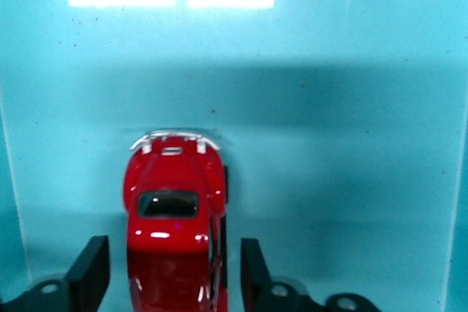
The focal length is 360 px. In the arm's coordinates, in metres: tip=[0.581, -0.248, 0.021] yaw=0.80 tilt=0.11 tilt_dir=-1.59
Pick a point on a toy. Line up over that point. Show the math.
Toy: pixel (176, 228)
Spot straight below the gripper: (176, 257)
Error right in the picture ≈ 0.003 m
Error up in the picture ≈ 0.024 m
Picture right, in the arm's axes = (cos(yaw), sin(yaw)) = (cos(0.80), sin(0.80)) = (0.697, 0.717)
Picture up, in the arm's axes = (-sin(yaw), cos(yaw)) = (-0.717, 0.697)
Move = error right × picture right + error up × picture up = 0.003 × (0.697, 0.717) + 0.024 × (-0.717, 0.697) = (-0.015, 0.019) m
Target = tip + move = (0.581, -0.248) + (-0.015, 0.019) = (0.566, -0.229) m
Distance to move = √((-0.015)² + 0.019²) = 0.024 m
Lined up before moving (within 0.02 m)? 0.024 ≥ 0.02, so no
